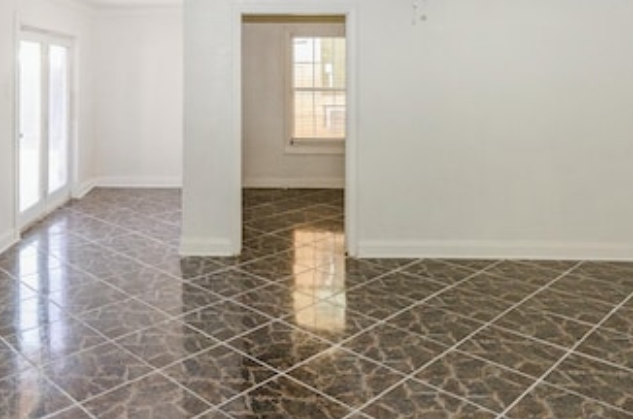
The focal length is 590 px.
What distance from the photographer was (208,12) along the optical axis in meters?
4.88

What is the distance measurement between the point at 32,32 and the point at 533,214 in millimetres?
5117

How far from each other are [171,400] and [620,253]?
4277 millimetres

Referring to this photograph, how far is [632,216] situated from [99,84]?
20.9 feet

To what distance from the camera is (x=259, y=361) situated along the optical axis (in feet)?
10.9

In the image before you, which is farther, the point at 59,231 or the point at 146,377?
the point at 59,231

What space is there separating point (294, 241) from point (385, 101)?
5.33 feet

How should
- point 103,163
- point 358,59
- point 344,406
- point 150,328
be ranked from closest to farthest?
point 344,406 → point 150,328 → point 358,59 → point 103,163

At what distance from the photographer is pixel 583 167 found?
5.44 m

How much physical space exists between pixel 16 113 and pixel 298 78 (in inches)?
167

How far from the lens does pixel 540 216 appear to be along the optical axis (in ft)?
18.1

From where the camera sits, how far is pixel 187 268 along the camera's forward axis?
15.9 feet

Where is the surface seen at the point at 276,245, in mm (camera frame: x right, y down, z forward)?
(-403, 332, 5693)

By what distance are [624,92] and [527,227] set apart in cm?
138

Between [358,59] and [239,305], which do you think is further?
[358,59]

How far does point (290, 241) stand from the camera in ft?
19.2

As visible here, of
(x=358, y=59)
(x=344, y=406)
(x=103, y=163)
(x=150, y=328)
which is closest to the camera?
(x=344, y=406)

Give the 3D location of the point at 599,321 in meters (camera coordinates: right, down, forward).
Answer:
(1.77, 0.69, 4.19)

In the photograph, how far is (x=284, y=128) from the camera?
8450mm

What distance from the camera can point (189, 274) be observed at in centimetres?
470

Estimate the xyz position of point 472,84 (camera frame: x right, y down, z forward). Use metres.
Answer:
(1.31, -1.09, 5.26)

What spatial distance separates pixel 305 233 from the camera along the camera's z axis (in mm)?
6191

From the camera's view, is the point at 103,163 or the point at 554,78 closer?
the point at 554,78
